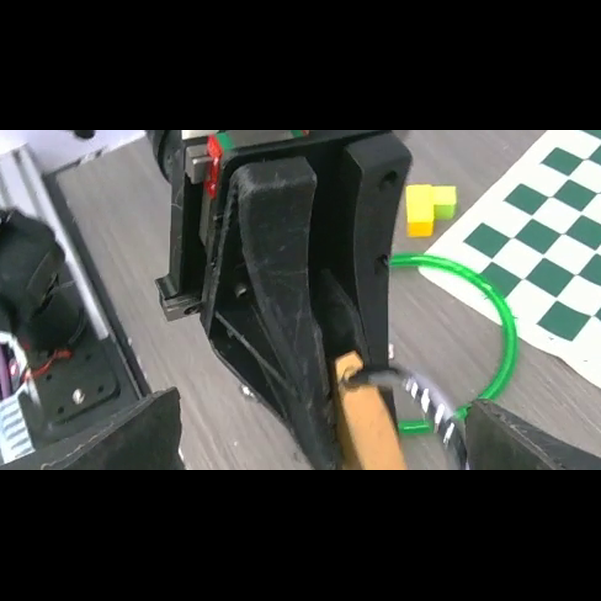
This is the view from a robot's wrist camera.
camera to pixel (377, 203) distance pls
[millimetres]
about 173mm
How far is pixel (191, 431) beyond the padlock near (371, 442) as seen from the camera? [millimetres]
about 287mm
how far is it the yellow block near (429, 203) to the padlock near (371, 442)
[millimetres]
about 412mm
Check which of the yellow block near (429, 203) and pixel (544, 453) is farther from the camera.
the yellow block near (429, 203)
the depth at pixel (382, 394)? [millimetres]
about 196mm
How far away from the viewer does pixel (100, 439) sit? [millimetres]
about 104mm
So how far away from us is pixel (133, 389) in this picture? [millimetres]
about 508mm
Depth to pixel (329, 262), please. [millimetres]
about 192mm
